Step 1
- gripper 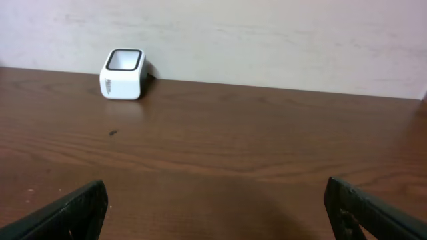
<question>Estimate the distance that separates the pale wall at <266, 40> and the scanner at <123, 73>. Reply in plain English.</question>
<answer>Just about 35.4 centimeters.</answer>
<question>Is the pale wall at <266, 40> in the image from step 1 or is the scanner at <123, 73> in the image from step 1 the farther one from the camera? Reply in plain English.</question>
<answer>The pale wall, it's more distant.</answer>
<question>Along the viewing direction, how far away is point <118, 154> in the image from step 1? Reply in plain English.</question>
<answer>34.3 centimeters or so.</answer>
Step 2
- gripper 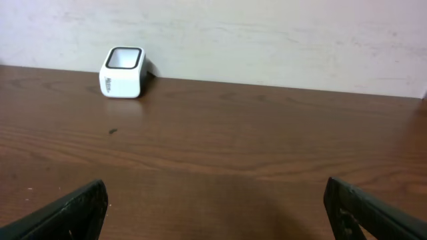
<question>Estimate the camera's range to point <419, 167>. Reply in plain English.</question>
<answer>It's roughly 35.6 centimeters from the lens.</answer>
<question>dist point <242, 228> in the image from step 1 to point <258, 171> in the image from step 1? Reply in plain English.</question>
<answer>roughly 9.9 centimeters</answer>
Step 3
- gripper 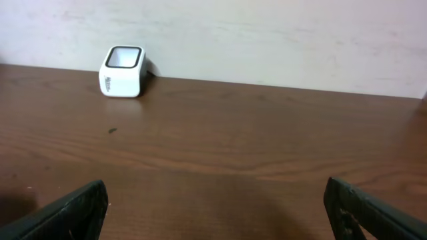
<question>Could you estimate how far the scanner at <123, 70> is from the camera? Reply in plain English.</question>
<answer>Its depth is about 46.7 centimeters.</answer>
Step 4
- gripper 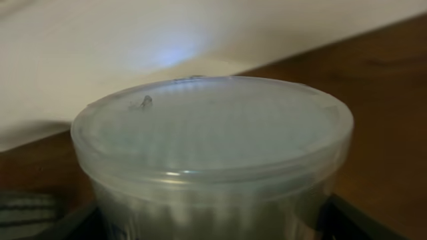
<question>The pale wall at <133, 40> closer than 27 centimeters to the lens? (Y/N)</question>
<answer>N</answer>
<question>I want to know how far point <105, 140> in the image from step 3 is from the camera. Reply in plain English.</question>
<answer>Point <105, 140> in the image from step 3 sits about 36.1 centimeters away.</answer>
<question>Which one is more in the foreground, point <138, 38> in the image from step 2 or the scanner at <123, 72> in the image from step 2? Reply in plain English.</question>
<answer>Closer: the scanner at <123, 72> in the image from step 2</answer>
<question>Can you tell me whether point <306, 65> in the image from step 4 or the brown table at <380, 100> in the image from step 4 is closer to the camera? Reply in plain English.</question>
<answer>Pretty sure it's the brown table at <380, 100> in the image from step 4.</answer>
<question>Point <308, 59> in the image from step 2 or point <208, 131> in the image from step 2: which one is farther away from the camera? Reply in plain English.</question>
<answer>The more distant is point <308, 59> in the image from step 2.</answer>
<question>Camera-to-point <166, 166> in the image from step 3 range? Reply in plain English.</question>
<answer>32.1 centimeters, roughly.</answer>
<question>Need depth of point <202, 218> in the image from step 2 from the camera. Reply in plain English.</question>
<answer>Maybe 25.7 centimeters.</answer>
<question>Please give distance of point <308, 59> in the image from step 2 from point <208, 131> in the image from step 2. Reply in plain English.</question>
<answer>It comes to 34.7 centimeters.</answer>
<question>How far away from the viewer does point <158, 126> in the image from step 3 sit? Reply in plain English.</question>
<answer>Roughly 40.5 centimeters.</answer>
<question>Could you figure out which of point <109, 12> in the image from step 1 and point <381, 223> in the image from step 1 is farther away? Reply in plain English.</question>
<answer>Point <109, 12> in the image from step 1 is further away.</answer>
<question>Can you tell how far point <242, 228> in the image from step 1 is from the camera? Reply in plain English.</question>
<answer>Estimated at 25.1 centimeters.</answer>
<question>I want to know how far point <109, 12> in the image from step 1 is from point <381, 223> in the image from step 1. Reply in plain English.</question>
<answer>My estimate is 63.4 centimeters.</answer>
